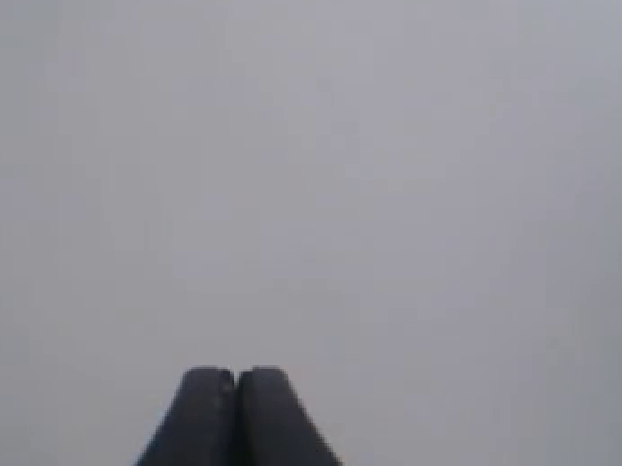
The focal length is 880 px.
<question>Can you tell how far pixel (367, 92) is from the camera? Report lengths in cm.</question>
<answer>Around 70.2 cm.</answer>
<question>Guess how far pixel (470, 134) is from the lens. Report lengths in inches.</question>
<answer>Around 27.9 in.</answer>
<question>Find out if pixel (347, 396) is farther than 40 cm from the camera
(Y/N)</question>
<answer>Y.</answer>
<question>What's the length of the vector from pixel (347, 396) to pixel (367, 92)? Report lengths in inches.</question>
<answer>Around 9.3 in.</answer>
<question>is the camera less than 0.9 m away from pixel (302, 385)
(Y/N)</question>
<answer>Y.</answer>
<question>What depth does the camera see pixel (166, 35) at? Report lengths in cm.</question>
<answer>Around 68.9 cm.</answer>
